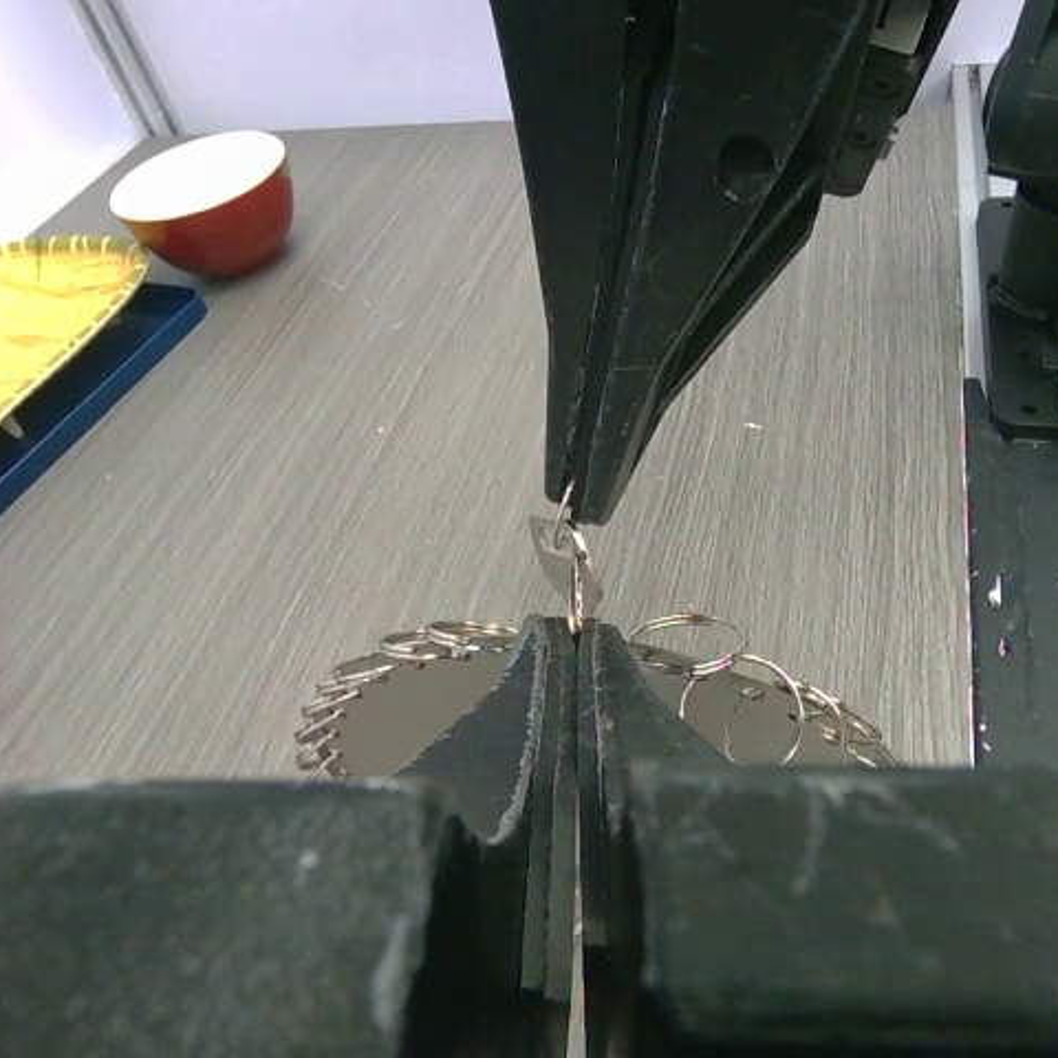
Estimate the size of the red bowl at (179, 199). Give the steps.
Real size ≈ 10.2 cm
Edges: (128, 226), (292, 191)
Size in the image = √((292 - 128)² + (226 - 191)²) = 168 px
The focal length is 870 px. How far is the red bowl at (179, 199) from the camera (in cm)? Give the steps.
Distance from the camera = focal length × real size / size in the image = 870 × 10.2 / 168 = 52.8 cm
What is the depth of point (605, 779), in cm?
7.8
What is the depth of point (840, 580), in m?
0.349
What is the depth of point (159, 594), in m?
0.401
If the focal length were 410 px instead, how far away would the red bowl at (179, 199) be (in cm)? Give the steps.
Distance from the camera = focal length × real size / size in the image = 410 × 10.2 / 168 = 24.9 cm
